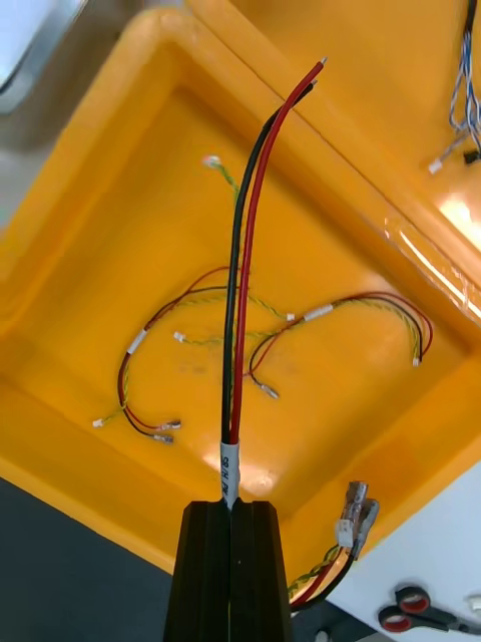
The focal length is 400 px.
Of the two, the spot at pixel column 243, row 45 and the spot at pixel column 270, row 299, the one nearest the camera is the spot at pixel column 243, row 45.
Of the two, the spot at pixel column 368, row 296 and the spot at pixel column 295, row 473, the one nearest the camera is the spot at pixel column 368, row 296.
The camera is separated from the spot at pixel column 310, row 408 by 13 inches.
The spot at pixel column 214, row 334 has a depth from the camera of 12 inches.
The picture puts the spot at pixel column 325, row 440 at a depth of 14 inches.
